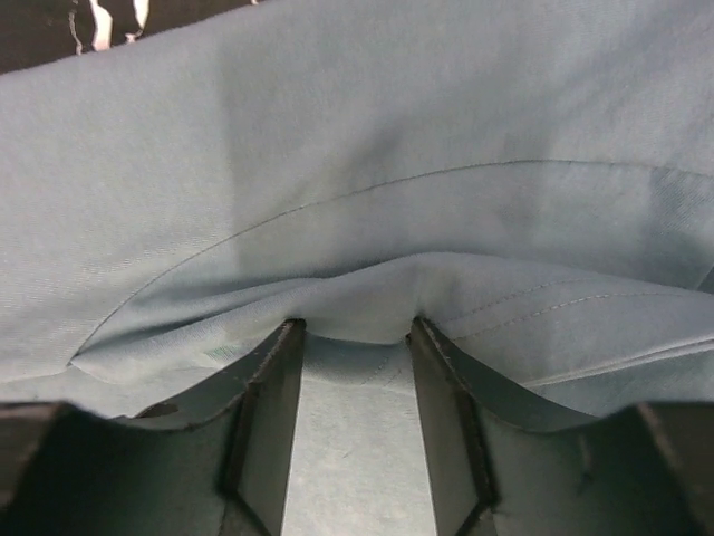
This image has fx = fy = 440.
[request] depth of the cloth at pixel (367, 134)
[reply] 5.3 in
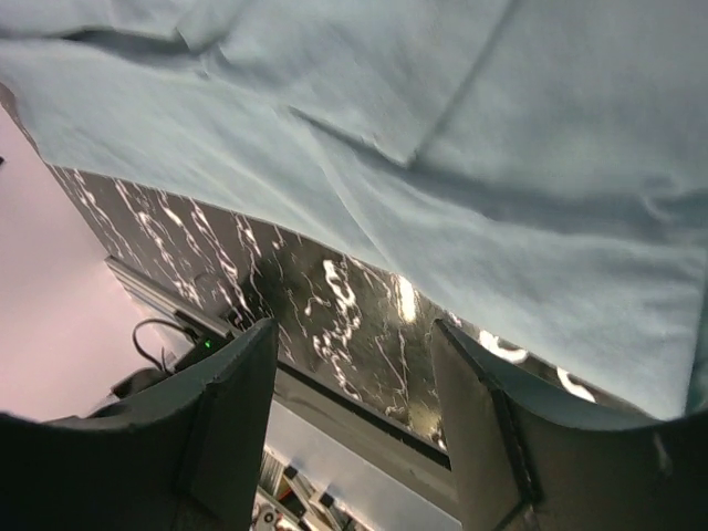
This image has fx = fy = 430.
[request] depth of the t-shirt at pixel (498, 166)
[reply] 6.4 in
